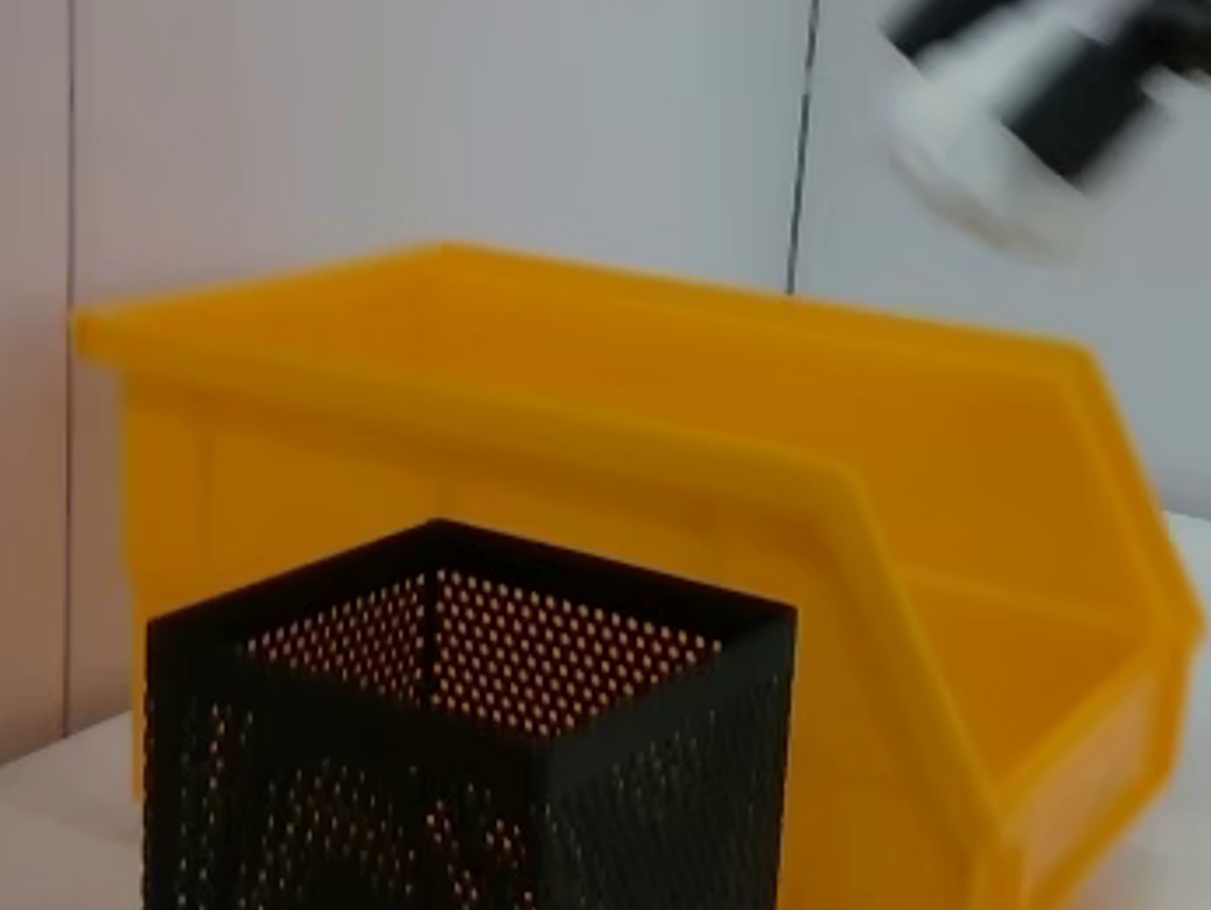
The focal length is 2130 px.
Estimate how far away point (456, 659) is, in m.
0.36
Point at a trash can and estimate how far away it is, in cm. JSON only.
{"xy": [467, 768], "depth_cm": 27.7}
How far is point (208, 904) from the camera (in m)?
0.30
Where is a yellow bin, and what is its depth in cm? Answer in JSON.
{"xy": [918, 481], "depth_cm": 50.0}
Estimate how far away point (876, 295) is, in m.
0.85
